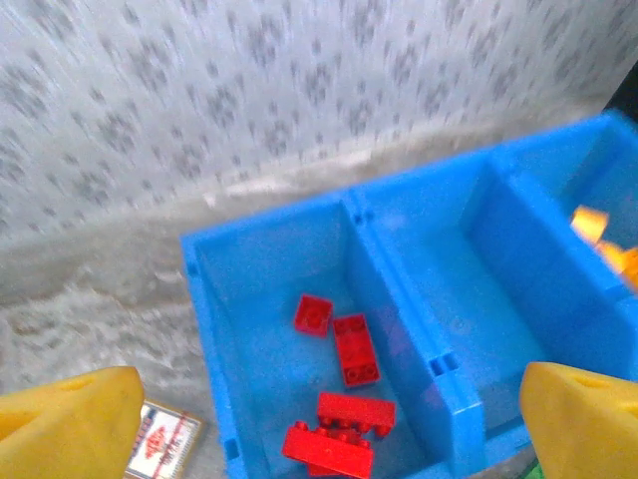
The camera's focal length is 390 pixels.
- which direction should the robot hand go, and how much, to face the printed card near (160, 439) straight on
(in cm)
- 13.9 centimeters to the left, 21.7 centimeters down
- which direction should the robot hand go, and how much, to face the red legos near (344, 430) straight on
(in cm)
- 1.3 centimeters to the right, 18.4 centimeters down
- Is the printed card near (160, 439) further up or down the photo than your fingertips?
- down
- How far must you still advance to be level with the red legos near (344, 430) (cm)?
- 13.4 centimeters
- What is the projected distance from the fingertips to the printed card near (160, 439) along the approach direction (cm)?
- 14.9 centimeters
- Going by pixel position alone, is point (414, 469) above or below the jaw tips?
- below
